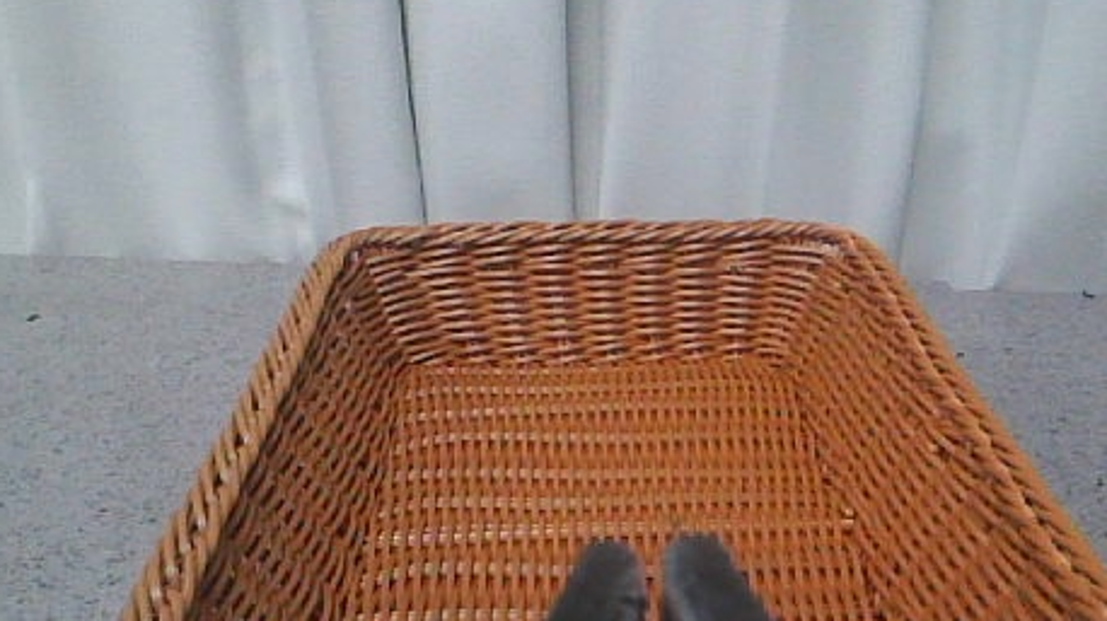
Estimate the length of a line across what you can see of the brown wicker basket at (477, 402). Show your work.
Actual span ≈ 24.0 cm
Opposite edges: (153, 557), (1050, 497)
Span in the image = √((1050 - 153)² + (557 - 497)²) = 899 px
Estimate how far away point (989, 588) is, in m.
0.34
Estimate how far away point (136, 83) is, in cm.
62.4
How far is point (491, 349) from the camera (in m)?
0.53
